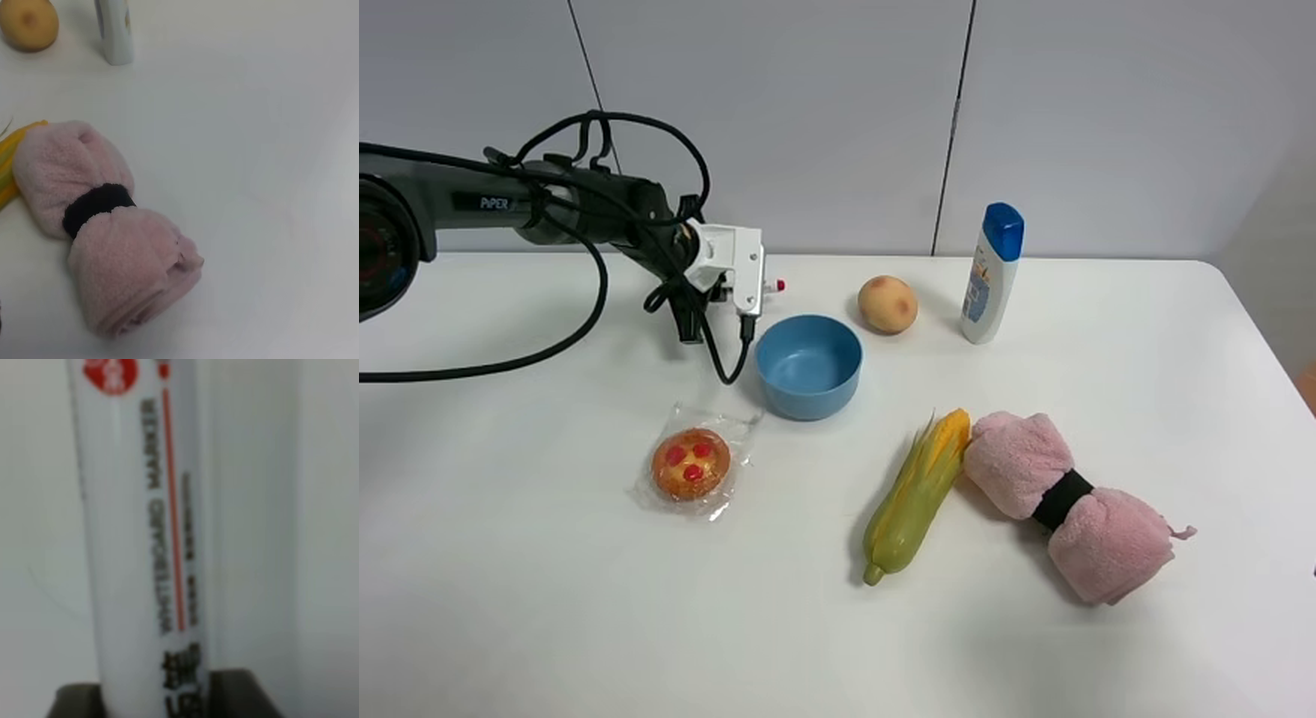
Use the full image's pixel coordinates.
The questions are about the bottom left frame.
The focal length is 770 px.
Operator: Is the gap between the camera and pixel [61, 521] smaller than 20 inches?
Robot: yes
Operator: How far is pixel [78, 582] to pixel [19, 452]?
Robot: Pixel [78, 582] and pixel [19, 452] are 1.1 inches apart.
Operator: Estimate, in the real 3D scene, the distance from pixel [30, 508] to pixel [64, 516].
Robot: A string stretched from pixel [30, 508] to pixel [64, 516] would measure 0.3 inches.
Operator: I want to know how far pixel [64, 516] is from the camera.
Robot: Pixel [64, 516] sits 6.2 inches from the camera.
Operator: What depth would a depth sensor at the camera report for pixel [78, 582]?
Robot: The scene depth at pixel [78, 582] is 6.2 inches.
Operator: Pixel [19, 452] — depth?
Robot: The distance between the lens and pixel [19, 452] is 6.2 inches.
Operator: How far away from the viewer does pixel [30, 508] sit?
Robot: The camera sees pixel [30, 508] at a depth of 6.3 inches.
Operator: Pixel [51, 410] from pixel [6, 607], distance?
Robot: Pixel [51, 410] and pixel [6, 607] sit about 1.7 inches from each other.
